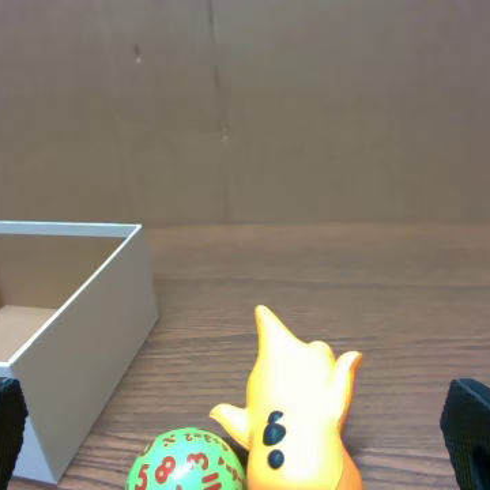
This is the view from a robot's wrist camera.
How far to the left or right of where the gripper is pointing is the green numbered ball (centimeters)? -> Estimate: 2.1 cm to the left.
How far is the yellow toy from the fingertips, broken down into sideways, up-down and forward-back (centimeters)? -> It needs 3.2 cm to the right, 11.7 cm down and 10.3 cm forward.
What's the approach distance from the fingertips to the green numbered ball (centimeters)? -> 8.3 cm in the pointing direction.
